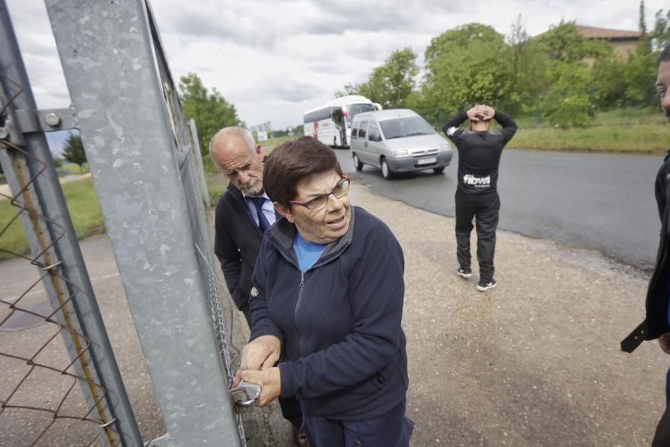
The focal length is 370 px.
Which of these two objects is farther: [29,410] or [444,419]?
[29,410]

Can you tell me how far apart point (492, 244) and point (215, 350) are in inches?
143

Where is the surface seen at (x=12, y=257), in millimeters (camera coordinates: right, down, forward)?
(-6533, 682, 7698)

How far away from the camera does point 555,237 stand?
17.2ft

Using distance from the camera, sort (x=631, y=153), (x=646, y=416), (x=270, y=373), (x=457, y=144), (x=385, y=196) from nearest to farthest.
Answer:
1. (x=270, y=373)
2. (x=646, y=416)
3. (x=457, y=144)
4. (x=385, y=196)
5. (x=631, y=153)

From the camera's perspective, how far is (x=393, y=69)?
84.7ft

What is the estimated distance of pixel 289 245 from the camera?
4.73 feet

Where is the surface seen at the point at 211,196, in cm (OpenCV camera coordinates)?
(-339, -74, 1029)

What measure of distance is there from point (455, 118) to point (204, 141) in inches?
512

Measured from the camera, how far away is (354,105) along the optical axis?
73.5ft

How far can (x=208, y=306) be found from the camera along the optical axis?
3.12 feet

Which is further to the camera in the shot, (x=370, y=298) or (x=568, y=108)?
(x=568, y=108)

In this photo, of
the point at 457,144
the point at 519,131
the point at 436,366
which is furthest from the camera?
the point at 519,131

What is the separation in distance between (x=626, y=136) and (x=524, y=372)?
1383 cm

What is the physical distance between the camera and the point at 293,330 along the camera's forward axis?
1.42 m

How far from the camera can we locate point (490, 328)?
3.36m

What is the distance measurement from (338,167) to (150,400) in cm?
272

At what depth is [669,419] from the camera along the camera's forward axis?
3.42ft

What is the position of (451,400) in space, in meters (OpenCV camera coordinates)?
(0.83, 1.26, 2.62)

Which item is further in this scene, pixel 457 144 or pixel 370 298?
pixel 457 144

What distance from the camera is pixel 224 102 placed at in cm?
1655

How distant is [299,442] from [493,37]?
4993 cm

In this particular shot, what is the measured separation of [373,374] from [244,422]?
166cm
